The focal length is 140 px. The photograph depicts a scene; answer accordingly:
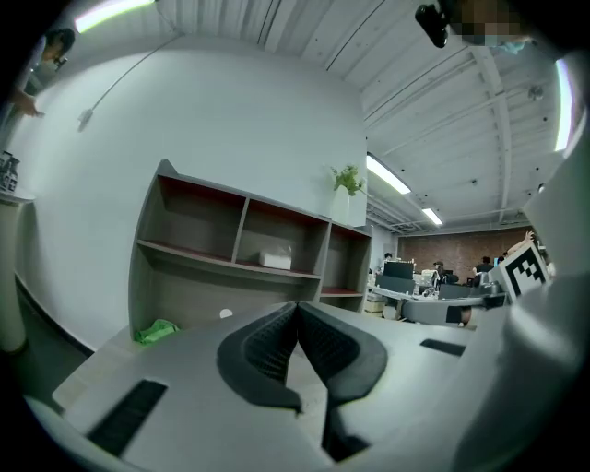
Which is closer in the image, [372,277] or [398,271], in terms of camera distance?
[398,271]

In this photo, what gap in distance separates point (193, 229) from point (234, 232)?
0.514ft

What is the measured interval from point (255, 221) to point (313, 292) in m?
0.357

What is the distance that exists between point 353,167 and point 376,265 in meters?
4.371

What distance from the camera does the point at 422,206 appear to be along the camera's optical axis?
2.914m

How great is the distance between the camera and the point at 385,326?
5.6 centimetres

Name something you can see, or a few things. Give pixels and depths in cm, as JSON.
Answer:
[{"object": "pack", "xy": [274, 260], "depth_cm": 46.2}]

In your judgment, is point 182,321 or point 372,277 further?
point 372,277

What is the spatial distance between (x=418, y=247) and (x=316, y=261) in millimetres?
5553

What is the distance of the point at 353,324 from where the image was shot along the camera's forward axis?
63 mm

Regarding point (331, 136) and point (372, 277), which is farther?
point (372, 277)

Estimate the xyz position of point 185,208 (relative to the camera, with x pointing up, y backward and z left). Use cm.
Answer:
(10.6, -43.5, 40.8)

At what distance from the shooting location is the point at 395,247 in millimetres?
4561

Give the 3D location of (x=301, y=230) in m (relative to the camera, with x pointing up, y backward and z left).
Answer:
(0.028, -0.617, -0.028)

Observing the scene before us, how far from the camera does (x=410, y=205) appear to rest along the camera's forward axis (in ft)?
9.811

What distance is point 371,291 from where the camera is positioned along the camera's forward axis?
2782 mm

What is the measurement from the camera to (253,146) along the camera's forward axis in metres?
0.552

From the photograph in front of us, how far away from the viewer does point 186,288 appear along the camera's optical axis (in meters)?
0.419
